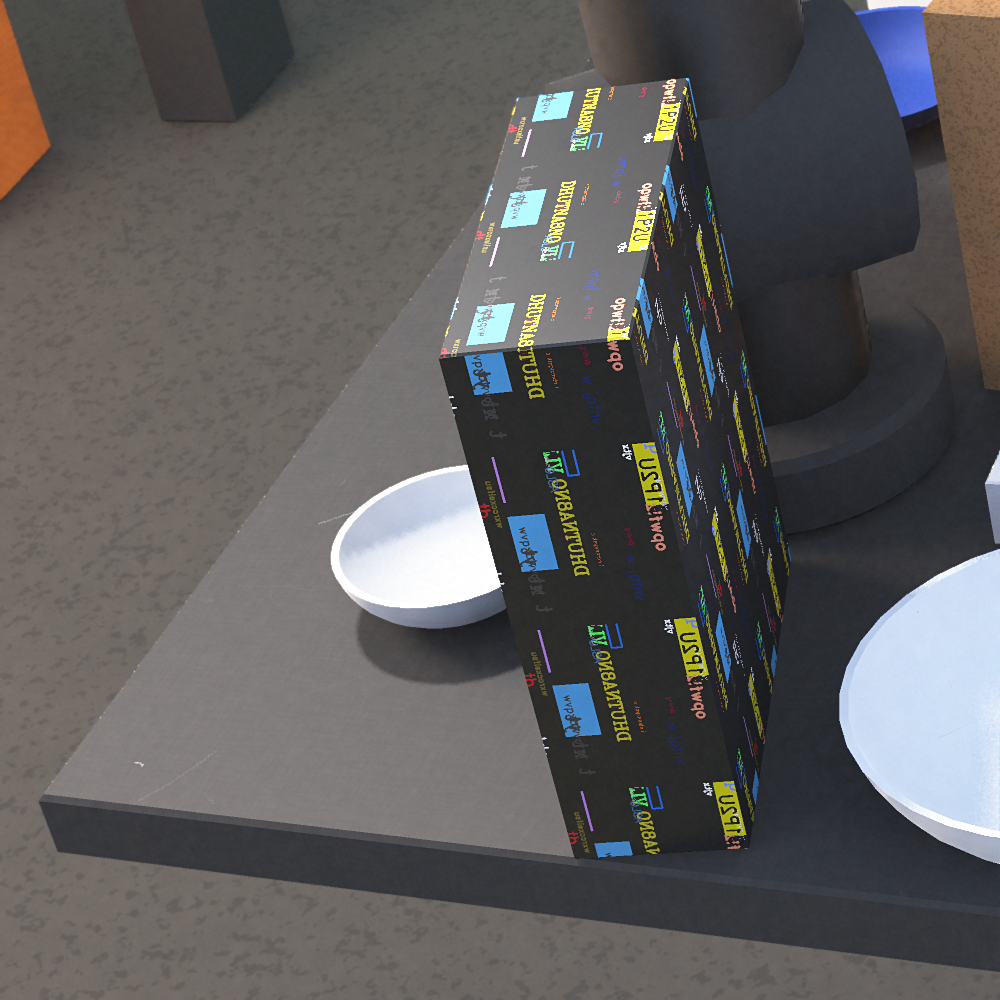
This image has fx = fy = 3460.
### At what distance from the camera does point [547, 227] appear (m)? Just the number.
1.13

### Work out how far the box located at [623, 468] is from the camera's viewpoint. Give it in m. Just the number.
1.10

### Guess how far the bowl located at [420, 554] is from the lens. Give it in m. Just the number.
1.36

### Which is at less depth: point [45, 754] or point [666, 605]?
point [666, 605]

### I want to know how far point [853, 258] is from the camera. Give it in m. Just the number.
1.30

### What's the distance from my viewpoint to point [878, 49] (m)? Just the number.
1.61

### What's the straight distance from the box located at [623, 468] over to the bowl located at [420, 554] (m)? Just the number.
0.28

